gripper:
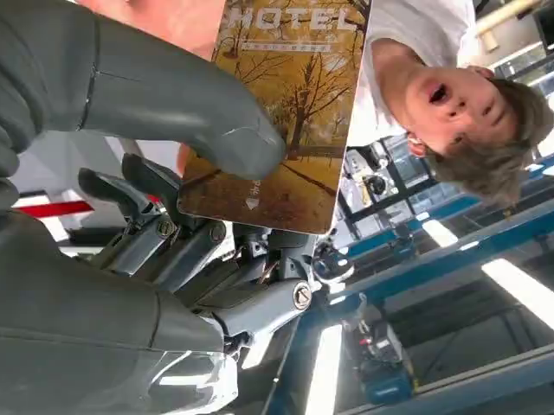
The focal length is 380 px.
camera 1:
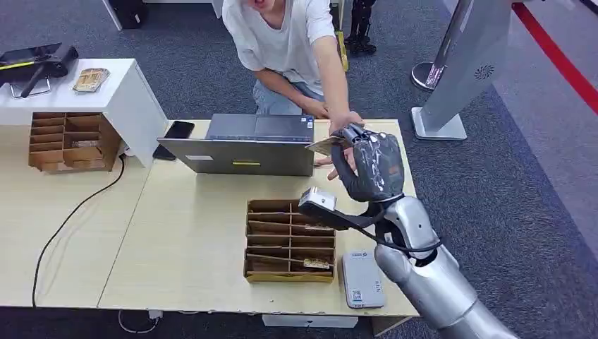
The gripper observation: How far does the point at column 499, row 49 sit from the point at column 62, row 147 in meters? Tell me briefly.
Around 2.72 m.
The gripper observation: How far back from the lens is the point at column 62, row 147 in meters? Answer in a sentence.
It's 1.28 m away.
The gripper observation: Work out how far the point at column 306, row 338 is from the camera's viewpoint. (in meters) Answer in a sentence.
I'd say 3.44 m.
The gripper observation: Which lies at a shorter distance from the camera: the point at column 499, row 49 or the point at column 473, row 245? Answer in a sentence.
The point at column 499, row 49 is nearer the lens.
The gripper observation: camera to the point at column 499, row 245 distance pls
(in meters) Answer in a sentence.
Its depth is about 3.34 m.
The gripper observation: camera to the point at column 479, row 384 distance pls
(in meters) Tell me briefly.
Estimated at 2.00 m.
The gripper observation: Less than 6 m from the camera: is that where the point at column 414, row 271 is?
Yes.
